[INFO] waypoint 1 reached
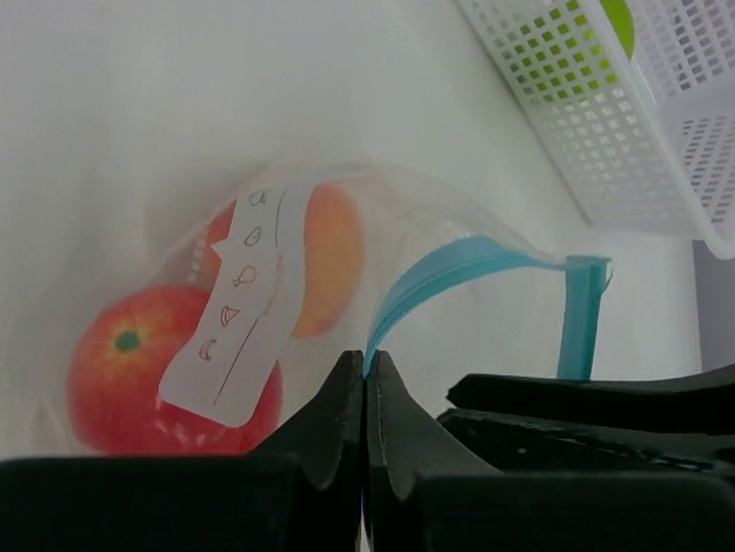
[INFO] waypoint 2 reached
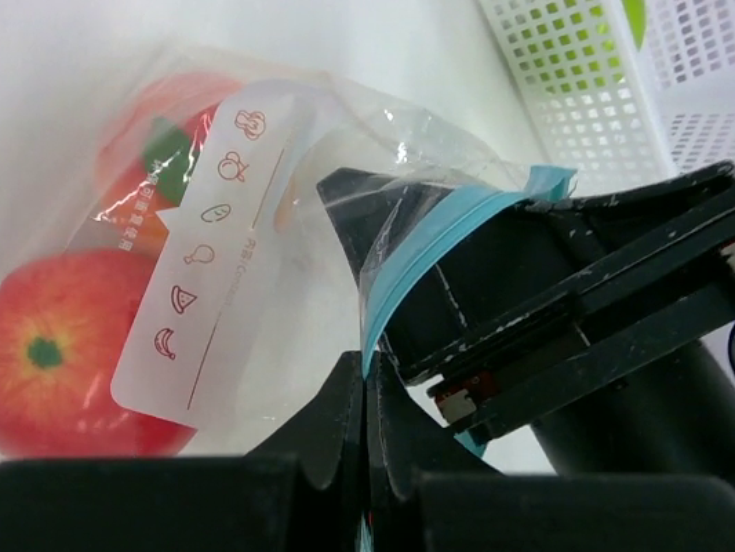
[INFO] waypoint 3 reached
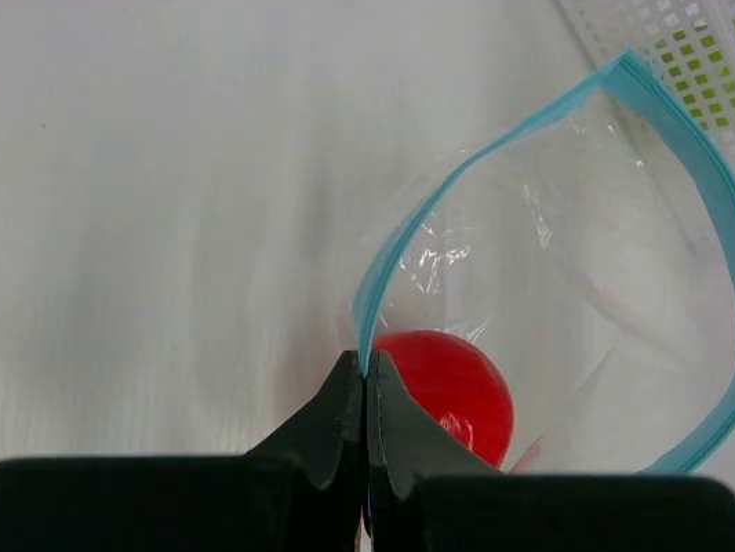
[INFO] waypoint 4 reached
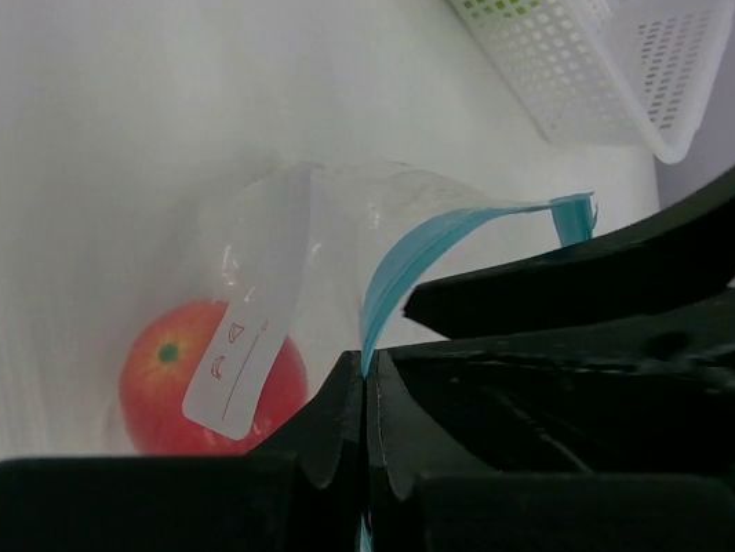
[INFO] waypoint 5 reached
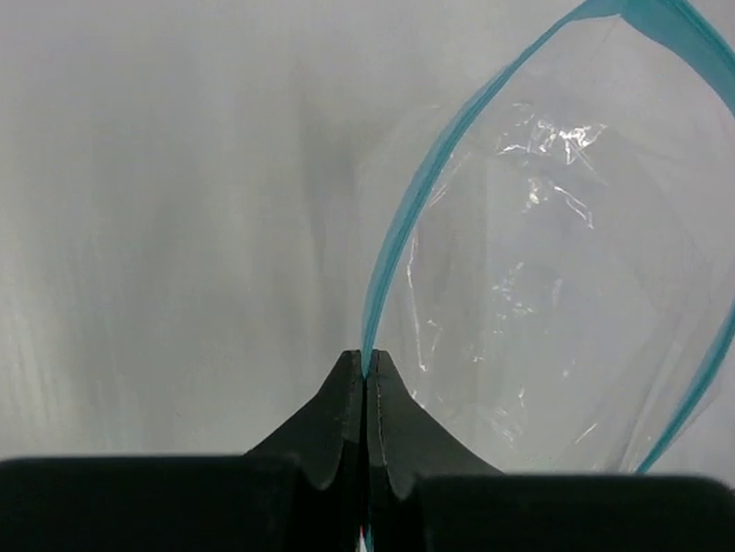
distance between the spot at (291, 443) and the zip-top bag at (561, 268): 24.7 centimetres
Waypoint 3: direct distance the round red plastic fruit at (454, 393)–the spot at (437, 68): 20.8 centimetres
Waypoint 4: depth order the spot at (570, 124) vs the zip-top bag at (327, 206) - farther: The spot at (570, 124)
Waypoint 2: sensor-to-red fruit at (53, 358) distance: 17.8 centimetres
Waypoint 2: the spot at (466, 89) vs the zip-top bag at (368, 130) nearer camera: The zip-top bag at (368, 130)
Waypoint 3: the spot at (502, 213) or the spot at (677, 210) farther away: The spot at (677, 210)
